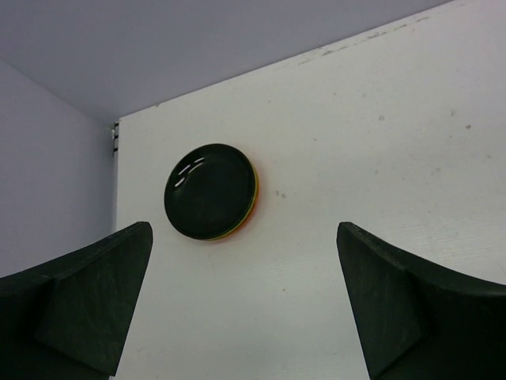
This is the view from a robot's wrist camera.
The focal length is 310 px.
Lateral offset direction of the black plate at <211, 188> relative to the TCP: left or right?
Left

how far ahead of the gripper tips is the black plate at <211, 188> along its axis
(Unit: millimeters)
229 millimetres

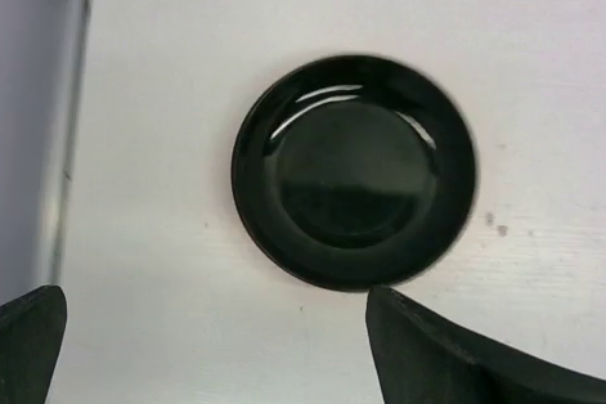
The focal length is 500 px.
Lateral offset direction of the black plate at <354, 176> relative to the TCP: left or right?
Right

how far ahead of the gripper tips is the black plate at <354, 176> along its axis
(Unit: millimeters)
156 millimetres

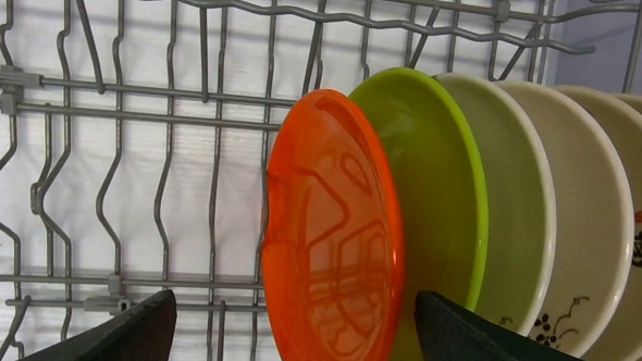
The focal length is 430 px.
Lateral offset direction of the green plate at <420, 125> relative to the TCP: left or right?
Right

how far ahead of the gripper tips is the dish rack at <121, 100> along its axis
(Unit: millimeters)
143 millimetres

